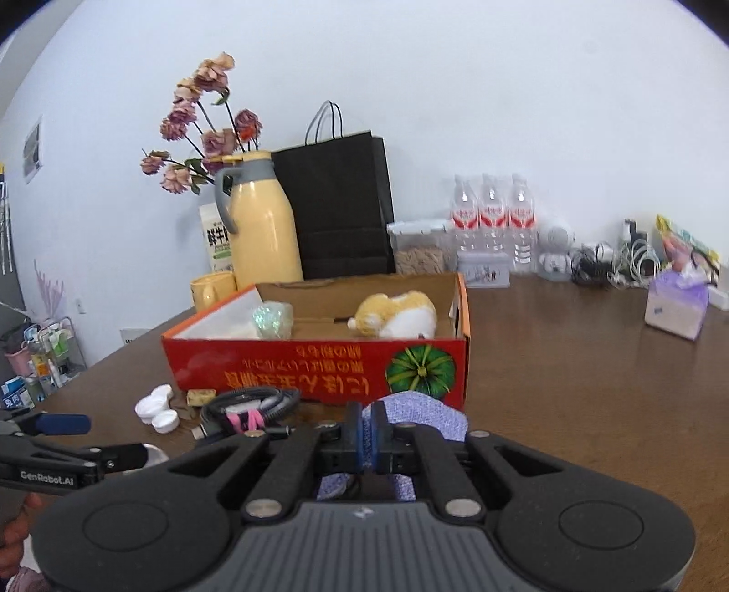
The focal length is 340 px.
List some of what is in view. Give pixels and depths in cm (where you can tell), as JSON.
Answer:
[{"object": "purple cloth", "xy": [422, 412]}, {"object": "counter", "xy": [570, 387], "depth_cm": 28.9}]

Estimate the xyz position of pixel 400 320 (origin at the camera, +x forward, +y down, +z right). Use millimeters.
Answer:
(374, -10, 38)

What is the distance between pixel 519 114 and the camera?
0.587m

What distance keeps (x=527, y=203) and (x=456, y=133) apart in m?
0.222

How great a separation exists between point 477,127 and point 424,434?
29.65 inches

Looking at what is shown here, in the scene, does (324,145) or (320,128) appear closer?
(324,145)

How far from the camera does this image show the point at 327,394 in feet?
1.018

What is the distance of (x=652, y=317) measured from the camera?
372mm

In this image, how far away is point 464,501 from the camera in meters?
0.058

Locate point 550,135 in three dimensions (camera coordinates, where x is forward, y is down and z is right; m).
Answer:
(0.583, -0.433, 0.413)

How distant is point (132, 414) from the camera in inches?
12.69

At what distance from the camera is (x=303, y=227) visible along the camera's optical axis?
2.373ft

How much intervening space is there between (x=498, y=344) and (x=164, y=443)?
391mm

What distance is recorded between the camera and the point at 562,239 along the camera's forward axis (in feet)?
1.997

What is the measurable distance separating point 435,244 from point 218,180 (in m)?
0.427

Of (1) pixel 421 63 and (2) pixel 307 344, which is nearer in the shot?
(2) pixel 307 344

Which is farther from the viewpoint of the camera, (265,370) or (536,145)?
(536,145)

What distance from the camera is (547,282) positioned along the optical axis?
2.071ft
